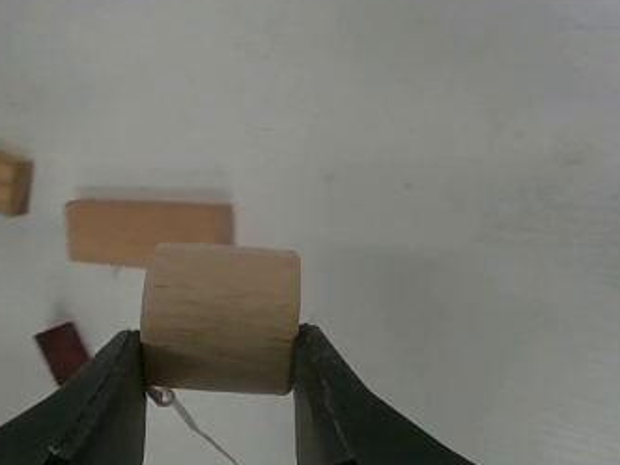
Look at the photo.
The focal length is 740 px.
> What depth would a depth sensor at the camera report for the spot at (118, 96) (cm)? Digits only.
34.6
> Find the depth of the spot at (208, 213). In cm, please. Digits only.
32.3
> At what distance from the camera does the spot at (189, 370) appear (cm)? Digits only.
14.6
> Find the distance between the spot at (189, 370) and the spot at (549, 75). In cm, please. Digits only.
17.9
> What's the distance from my viewpoint to the spot at (436, 217) (cm)? Digits only.
28.9
> What is the distance between the camera and the spot at (374, 366) (cm)? Digits only.
31.2
> The spot at (376, 12) and the spot at (374, 366): distance (cm)? Digits only.
14.3
